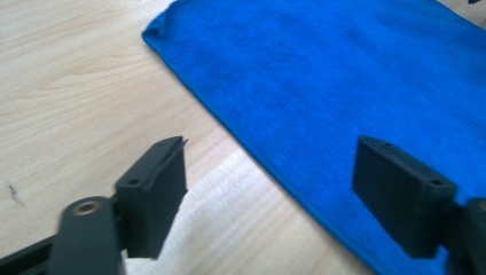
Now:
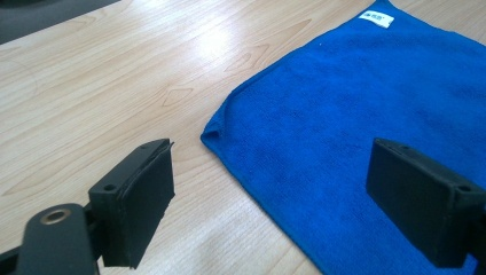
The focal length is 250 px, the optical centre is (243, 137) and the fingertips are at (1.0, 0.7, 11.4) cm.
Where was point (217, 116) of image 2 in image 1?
[158, 15]
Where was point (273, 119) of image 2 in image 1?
[215, 29]
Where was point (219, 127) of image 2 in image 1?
[159, 25]
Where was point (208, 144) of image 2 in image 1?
[148, 42]
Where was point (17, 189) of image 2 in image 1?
out of view
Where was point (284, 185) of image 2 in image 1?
[218, 79]
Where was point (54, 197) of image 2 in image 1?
out of view
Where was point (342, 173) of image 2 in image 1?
[273, 74]
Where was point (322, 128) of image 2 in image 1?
[261, 39]
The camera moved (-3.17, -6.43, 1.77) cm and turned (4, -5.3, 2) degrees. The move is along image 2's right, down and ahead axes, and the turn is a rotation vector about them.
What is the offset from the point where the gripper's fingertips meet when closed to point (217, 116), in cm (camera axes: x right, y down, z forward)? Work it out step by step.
In image 1: (158, 15)
Lens distortion: small
With the camera's turn undone = (158, 15) rotated by (-4, 5.3, -2) degrees = (182, 41)
Parallax in y = 41 − 116 = -75 px
Pixels from centre = 41 − 137 = -96 px
Depth = (focal length × move down − pixels from centre × move ahead) / parallax = (250 × (-6.43) − (-96) × 1.77) / (-75) = (-1607.5 − (-169.92)) / (-75) = -1437.58 / (-75) = 19.2 cm
Right of the camera = (x − centre x) × depth / focal length = (217 − 243) × 19.2 / 250 = -2.0 cm
Down from the camera = (y − centre y) × depth / focal length = (116 − 137) × 19.2 / 250 = -1.6 cm
From the fingertips = (right, down, depth) − fingertips = (-2.0, -1.6, 19.2) − (1.0, 0.7, 11.4) = (-3.0, -2.3, 7.8) cm
Would the fingertips close on that exact spot? no
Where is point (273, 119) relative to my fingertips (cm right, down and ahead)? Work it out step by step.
In image 1: (215, 29)
Lens distortion: small
With the camera's turn undone = (215, 29) rotated by (-4, 5.3, -2) degrees = (235, 50)
Parallax in y = 50 − 119 = -69 px
Pixels from centre = 50 − 137 = -87 px
Depth = (focal length × move down − pixels from centre × move ahead) / parallax = (250 × (-6.43) − (-87) × 1.77) / (-69) = (-1607.5 − (-153.99)) / (-69) = -1453.51 / (-69) = 21.1 cm
Right of the camera = (x − centre x) × depth / focal length = (273 − 243) × 21.1 / 250 = 2.5 cm
Down from the camera = (y − centre y) × depth / focal length = (119 − 137) × 21.1 / 250 = -1.5 cm
From the fingertips = (right, down, depth) − fingertips = (2.5, -1.5, 21.1) − (1.0, 0.7, 11.4) = (1.5, -2.2, 9.7) cm
Would the fingertips close on that exact spot? no
